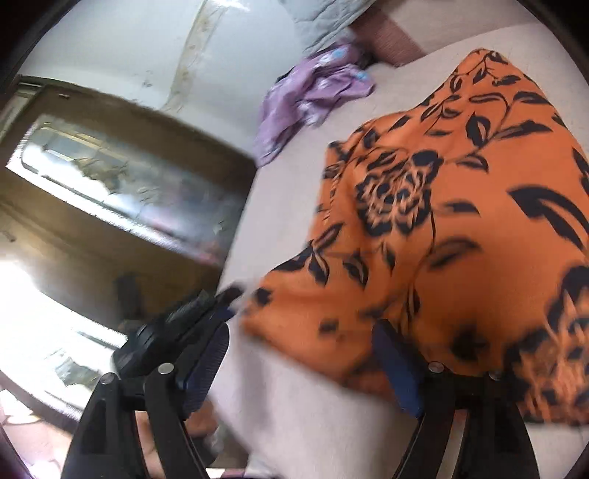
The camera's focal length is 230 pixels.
What depth would a depth sensor at the camera report for the surface at column 307, row 454 (cm)? Return JSON.

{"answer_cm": 17.5}

For the surface at column 113, row 250 and the surface at column 312, row 453, whose distance to the camera is larger? Return JSON.

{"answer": "surface at column 113, row 250"}

Give me the range from the camera to the surface at column 185, row 181. Give it in cm. Return JSON.

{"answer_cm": 88.5}

camera to the surface at column 164, row 91 distance pls
Give it in cm. Return JSON.

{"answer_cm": 76.8}

Would the surface at column 243, row 132 be more than 140 cm from the camera in this shot? Return JSON.

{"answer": false}

